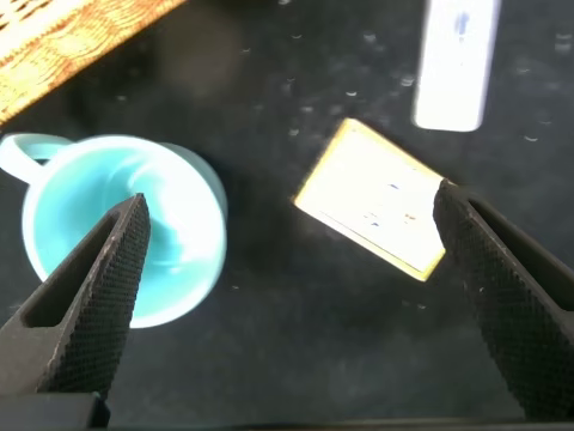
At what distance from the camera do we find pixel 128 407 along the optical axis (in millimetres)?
261

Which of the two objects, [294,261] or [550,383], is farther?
[294,261]

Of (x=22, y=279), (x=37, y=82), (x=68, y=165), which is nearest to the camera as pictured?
(x=68, y=165)

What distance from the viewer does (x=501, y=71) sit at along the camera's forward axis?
25.3 cm

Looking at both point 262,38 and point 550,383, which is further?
point 262,38

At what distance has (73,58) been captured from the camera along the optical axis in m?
0.206

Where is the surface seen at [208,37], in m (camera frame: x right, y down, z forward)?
(-0.047, -0.106, 0.227)

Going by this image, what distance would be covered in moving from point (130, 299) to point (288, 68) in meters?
0.181

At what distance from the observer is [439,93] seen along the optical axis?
0.240m

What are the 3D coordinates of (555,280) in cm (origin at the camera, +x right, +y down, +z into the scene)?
(5.8, 1.4, 8.8)

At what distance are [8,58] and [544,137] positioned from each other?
311 mm

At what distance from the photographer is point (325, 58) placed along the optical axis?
0.237 metres

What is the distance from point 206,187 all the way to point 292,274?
0.123 meters

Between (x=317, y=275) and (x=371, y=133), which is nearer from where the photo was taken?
(x=371, y=133)

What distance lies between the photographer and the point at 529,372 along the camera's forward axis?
0.084m

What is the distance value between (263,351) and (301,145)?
14.1cm

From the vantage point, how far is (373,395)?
28.3 centimetres

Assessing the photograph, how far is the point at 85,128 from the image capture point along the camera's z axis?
227 millimetres

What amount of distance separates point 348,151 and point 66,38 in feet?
0.528

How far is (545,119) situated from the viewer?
0.262 meters

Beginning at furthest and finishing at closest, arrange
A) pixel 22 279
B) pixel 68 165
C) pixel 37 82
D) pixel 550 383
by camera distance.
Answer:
pixel 22 279
pixel 37 82
pixel 68 165
pixel 550 383

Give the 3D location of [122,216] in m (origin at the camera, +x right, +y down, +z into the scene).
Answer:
(-0.044, 0.000, 0.100)

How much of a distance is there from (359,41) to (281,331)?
19.3 centimetres
